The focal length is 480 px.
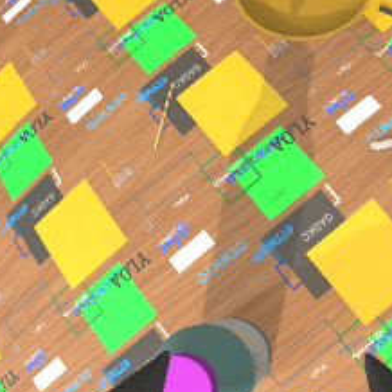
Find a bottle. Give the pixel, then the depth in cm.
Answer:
[213, 369], 20.6 cm

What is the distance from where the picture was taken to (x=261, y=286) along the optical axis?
0.313m

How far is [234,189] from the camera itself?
0.332m

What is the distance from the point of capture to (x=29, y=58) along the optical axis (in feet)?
1.345

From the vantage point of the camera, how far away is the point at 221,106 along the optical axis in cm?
34.7

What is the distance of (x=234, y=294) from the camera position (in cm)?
31.7
